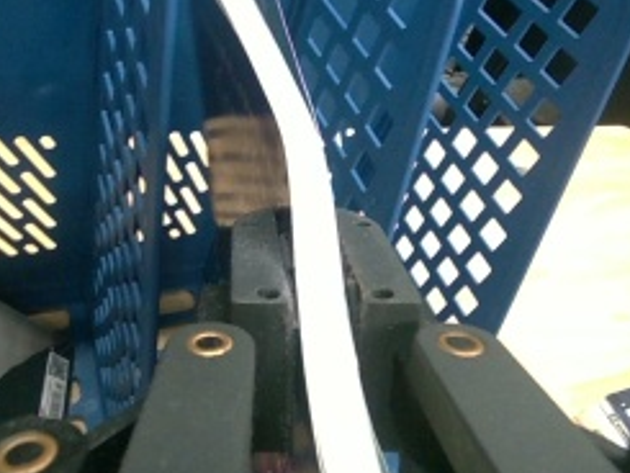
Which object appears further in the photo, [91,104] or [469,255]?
[469,255]

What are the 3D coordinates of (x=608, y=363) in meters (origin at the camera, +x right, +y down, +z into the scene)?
(0.228, 0.100, 0.471)

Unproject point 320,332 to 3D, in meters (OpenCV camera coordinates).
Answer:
(0.000, 0.013, 0.074)

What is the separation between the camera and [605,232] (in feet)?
1.928

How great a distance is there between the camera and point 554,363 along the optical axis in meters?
0.451

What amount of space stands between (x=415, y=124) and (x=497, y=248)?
112 mm

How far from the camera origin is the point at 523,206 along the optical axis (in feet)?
0.828

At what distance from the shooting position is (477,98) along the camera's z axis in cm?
28.2

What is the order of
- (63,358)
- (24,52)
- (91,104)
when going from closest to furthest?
(24,52) < (91,104) < (63,358)

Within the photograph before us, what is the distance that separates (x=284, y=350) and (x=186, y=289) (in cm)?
30.5

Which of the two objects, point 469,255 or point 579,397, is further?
point 579,397

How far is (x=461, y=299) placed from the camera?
295mm

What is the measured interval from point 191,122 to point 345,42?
94 millimetres

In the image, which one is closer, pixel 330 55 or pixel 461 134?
pixel 330 55

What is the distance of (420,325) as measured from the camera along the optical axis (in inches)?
3.20

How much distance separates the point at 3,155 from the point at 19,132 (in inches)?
0.58

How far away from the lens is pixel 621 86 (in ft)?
5.286

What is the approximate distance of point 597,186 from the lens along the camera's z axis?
640 millimetres

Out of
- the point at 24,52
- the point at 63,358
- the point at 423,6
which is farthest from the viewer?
the point at 63,358

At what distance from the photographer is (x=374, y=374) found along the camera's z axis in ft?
0.270

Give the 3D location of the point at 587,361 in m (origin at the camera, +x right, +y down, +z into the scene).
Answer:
(0.210, 0.097, 0.465)

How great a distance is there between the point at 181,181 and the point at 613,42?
7.97 inches

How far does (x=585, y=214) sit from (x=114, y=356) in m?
0.505
